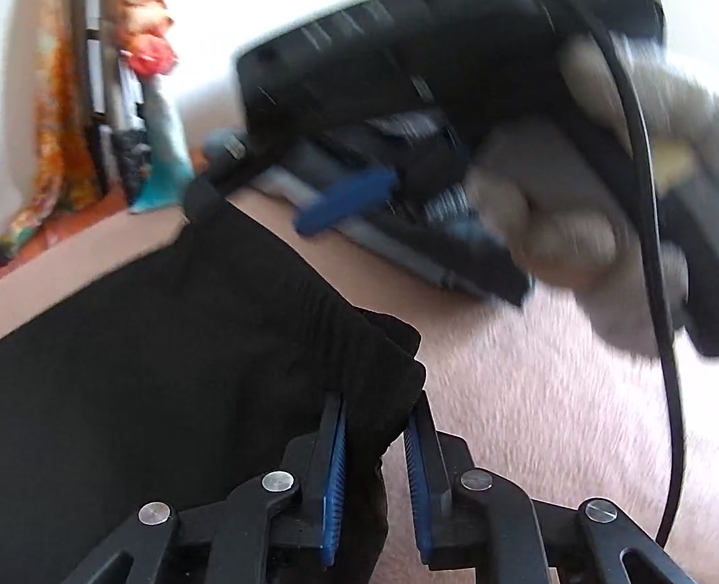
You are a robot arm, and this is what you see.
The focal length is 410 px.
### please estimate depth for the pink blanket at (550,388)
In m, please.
0.190 metres

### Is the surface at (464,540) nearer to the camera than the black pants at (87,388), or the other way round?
the surface at (464,540)

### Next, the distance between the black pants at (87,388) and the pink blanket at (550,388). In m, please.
0.230 metres

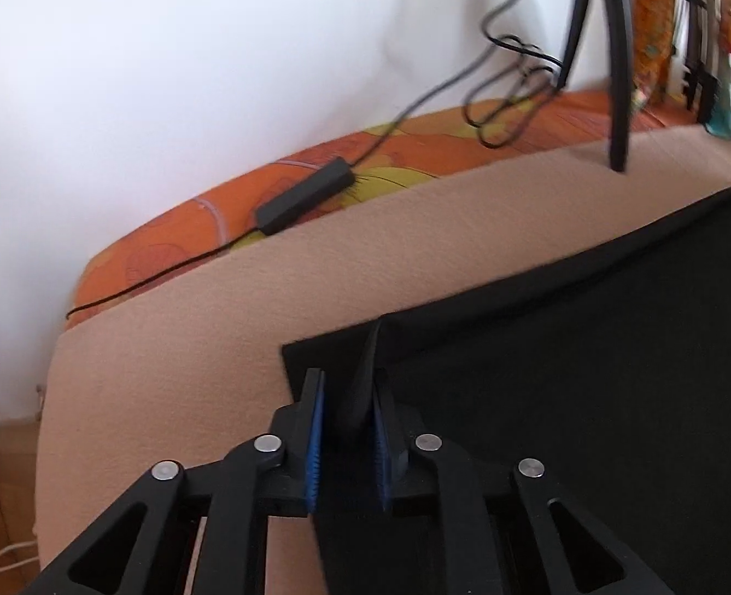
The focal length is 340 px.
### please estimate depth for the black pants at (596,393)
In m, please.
0.104 metres

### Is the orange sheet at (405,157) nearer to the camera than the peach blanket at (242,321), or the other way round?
the peach blanket

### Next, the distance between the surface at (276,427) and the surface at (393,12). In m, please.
0.258 metres

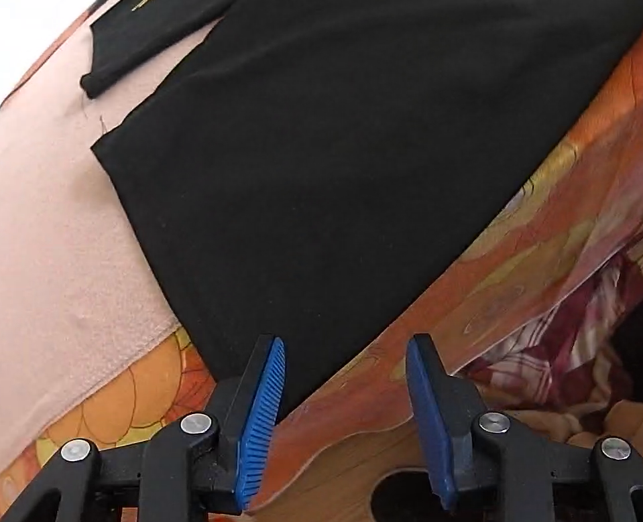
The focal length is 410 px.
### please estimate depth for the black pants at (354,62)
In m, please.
0.171 metres

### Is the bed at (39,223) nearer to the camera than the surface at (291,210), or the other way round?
the surface at (291,210)

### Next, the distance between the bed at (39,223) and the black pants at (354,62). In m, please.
0.240 metres

